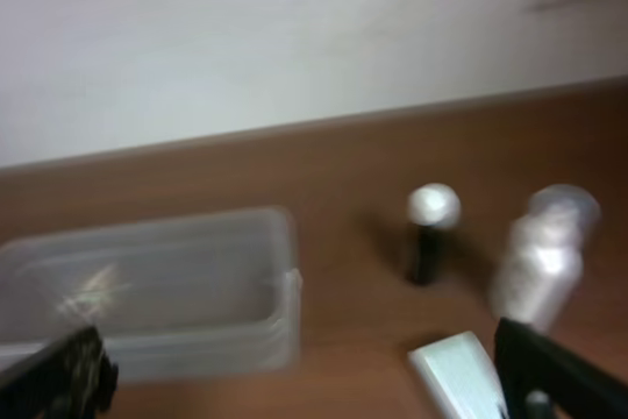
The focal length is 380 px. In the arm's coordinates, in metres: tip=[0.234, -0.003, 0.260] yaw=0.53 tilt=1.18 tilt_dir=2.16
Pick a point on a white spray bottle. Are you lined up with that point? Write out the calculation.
White spray bottle: at (543, 256)
Going straight down, the gripper lands: below the image
Error right in the image ≈ 0.180 m
Error up in the image ≈ 0.135 m
Image right, in the arm's axes = (cos(yaw), sin(yaw)) = (cos(0.53), sin(0.53)) = (0.863, 0.506)
Image up, in the arm's axes = (-sin(yaw), cos(yaw)) = (-0.506, 0.863)
Move = error right × image right + error up × image up = 0.180 × (0.863, 0.506) + 0.135 × (-0.506, 0.863) = (0.087, 0.208) m
Goal = tip + move = (0.234, -0.003) + (0.087, 0.208) = (0.321, 0.205) m
Distance to move = √(0.087² + 0.208²) = 0.225 m
Lined up (within 0.02 m)? 0.225 ≥ 0.02, so no
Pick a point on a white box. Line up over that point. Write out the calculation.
White box: at (466, 373)
Going straight down, the gripper lands: below the image
Error right in the image ≈ 0.118 m
Error up in the image ≈ 0.072 m
Image right, in the arm's axes = (cos(yaw), sin(yaw)) = (cos(0.53), sin(0.53)) = (0.863, 0.506)
Image up, in the arm's axes = (-sin(yaw), cos(yaw)) = (-0.506, 0.863)
Move = error right × image right + error up × image up = 0.118 × (0.863, 0.506) + 0.072 × (-0.506, 0.863) = (0.065, 0.122) m
Goal = tip + move = (0.234, -0.003) + (0.065, 0.122) = (0.299, 0.119) m
Distance to move = √(0.065² + 0.122²) = 0.138 m
Lined up before the move (within 0.02 m)? 0.138 ≥ 0.02, so no
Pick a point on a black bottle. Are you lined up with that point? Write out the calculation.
Black bottle: at (425, 233)
Going straight down, the gripper lands: below the image
Error right in the image ≈ 0.103 m
Error up in the image ≈ 0.180 m
Image right, in the arm's axes = (cos(yaw), sin(yaw)) = (cos(0.53), sin(0.53)) = (0.863, 0.506)
Image up, in the arm's axes = (-sin(yaw), cos(yaw)) = (-0.506, 0.863)
Move = error right × image right + error up × image up = 0.103 × (0.863, 0.506) + 0.180 × (-0.506, 0.863) = (-0.002, 0.207) m
Goal = tip + move = (0.234, -0.003) + (-0.002, 0.207) = (0.232, 0.204) m
Distance to move = √((-0.002)² + 0.207²) = 0.207 m
Lined up (within 0.02 m)? 0.207 ≥ 0.02, so no
